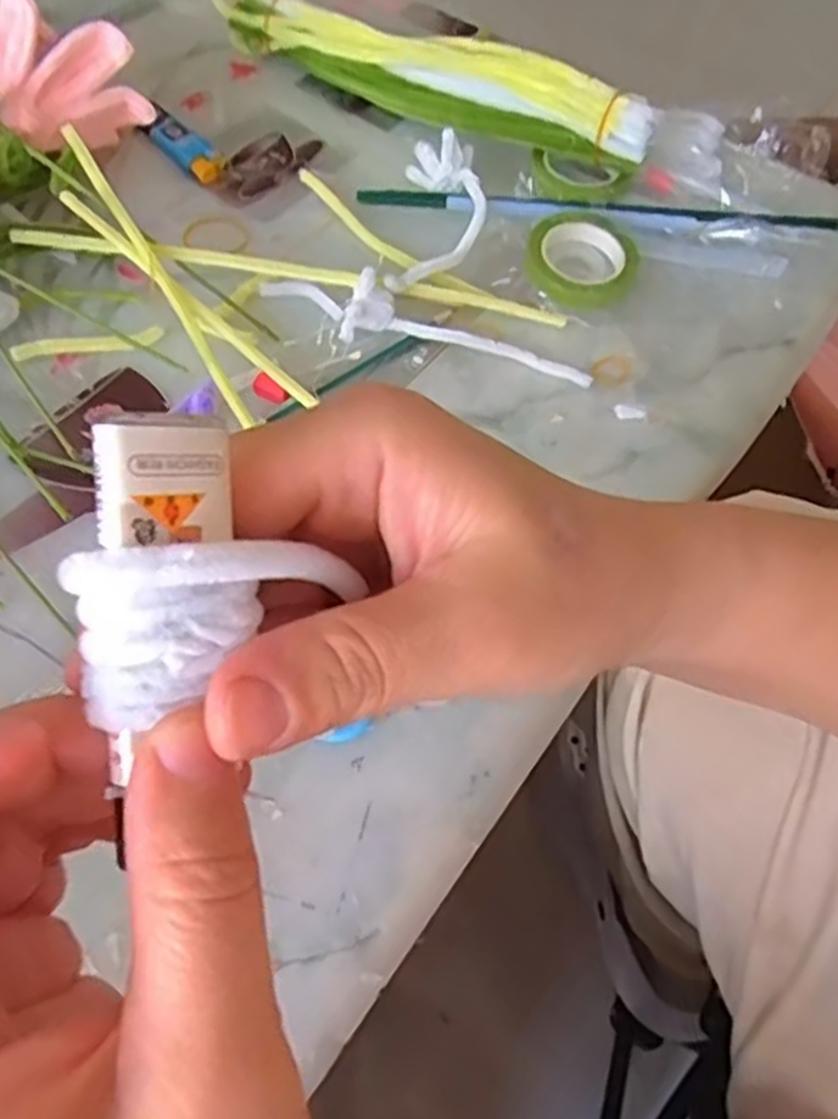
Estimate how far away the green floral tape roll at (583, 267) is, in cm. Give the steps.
Endpoints: (525, 261), (639, 261)
True size ≈ 6.4 cm
Apparent size = 639 − 525 = 114 px
Focal length ≈ 800 px
Distance from the camera = focal length × true size ÷ apparent size = 800 × 6.4 ÷ 114 = 44.9 cm
